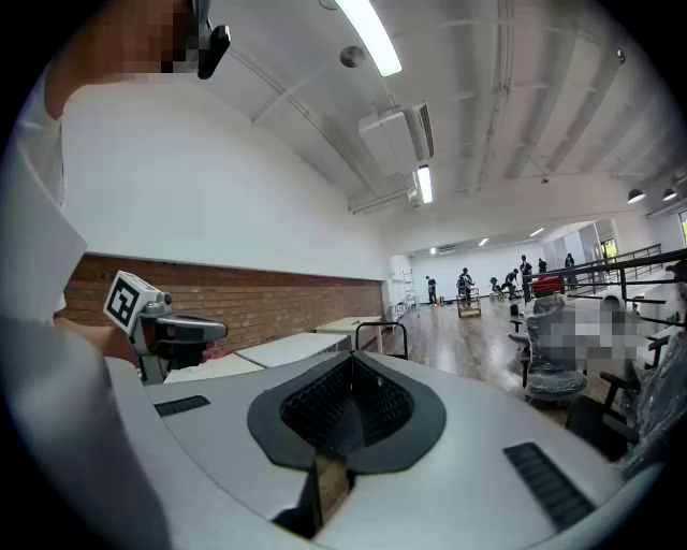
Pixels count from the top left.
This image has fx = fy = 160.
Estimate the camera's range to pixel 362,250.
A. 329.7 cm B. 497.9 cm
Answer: A. 329.7 cm
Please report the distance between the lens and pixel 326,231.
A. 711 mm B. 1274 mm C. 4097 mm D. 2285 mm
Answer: D. 2285 mm
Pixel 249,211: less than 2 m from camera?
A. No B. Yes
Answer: B. Yes
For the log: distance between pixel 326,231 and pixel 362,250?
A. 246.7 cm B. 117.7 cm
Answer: B. 117.7 cm
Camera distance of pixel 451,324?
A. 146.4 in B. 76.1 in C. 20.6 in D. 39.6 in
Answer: A. 146.4 in
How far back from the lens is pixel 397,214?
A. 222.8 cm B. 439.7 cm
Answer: B. 439.7 cm
